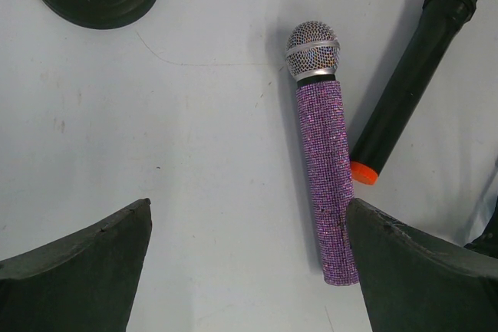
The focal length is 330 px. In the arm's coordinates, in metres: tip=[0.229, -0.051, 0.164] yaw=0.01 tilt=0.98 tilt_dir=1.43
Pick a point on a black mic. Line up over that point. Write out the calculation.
Black mic: at (449, 4)
Going straight down, the gripper lands at: (214, 200)
Gap right in the picture: about 0.230 m
Gap up in the picture: about 0.193 m
Picture right, in the arm's axes = (cos(yaw), sin(yaw)) = (cos(0.01), sin(0.01)) = (1.000, 0.010)
Picture up, in the arm's axes = (-sin(yaw), cos(yaw)) = (-0.010, 1.000)
Move = gap right * picture right + gap up * picture up = 0.230 * (1.000, 0.010) + 0.193 * (-0.010, 1.000) = (0.228, 0.195) m
Goal = tip + move = (0.229, -0.051) + (0.228, 0.195) = (0.457, 0.144) m
Distance to move = sqrt(0.228^2 + 0.195^2) = 0.300 m
Lined up already (within 0.02 m)? 0.300 >= 0.02, so no
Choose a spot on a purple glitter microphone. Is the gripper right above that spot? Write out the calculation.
Purple glitter microphone: at (313, 45)
Going straight down, the gripper lands at: (214, 200)
Gap right in the picture: about 0.080 m
Gap up in the picture: about 0.133 m
Picture right, in the arm's axes = (cos(yaw), sin(yaw)) = (cos(0.01), sin(0.01)) = (1.000, 0.010)
Picture up, in the arm's axes = (-sin(yaw), cos(yaw)) = (-0.010, 1.000)
Move = gap right * picture right + gap up * picture up = 0.080 * (1.000, 0.010) + 0.133 * (-0.010, 1.000) = (0.079, 0.134) m
Goal = tip + move = (0.229, -0.051) + (0.079, 0.134) = (0.308, 0.083) m
Distance to move = sqrt(0.079^2 + 0.134^2) = 0.156 m
Lined up (within 0.02 m)? 0.156 >= 0.02, so no
